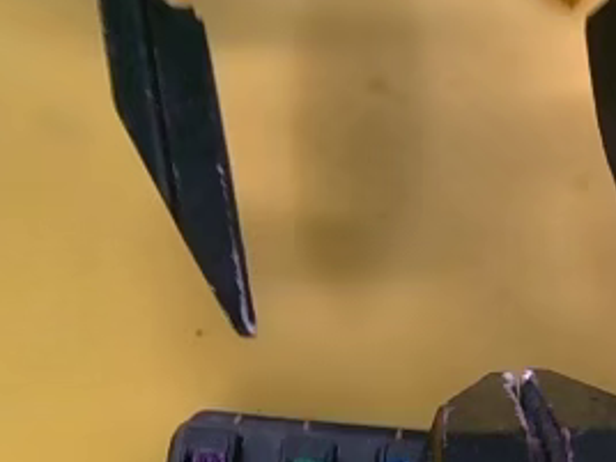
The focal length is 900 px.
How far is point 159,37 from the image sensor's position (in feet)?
0.481

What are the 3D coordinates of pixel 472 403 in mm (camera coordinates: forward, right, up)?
(82, 15, -16)

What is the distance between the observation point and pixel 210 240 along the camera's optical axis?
0.141 meters

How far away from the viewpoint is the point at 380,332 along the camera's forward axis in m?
0.170

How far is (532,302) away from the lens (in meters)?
0.172

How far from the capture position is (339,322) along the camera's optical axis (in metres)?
0.171

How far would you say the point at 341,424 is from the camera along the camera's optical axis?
0.150 meters

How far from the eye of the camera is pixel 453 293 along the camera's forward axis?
0.569 feet

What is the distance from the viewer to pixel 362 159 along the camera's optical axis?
191mm

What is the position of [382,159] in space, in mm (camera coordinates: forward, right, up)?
(190, 16, 15)

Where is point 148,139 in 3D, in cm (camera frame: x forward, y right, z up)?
(14.3, -2.4, 1.4)

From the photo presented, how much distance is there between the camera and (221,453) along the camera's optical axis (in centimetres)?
14.2
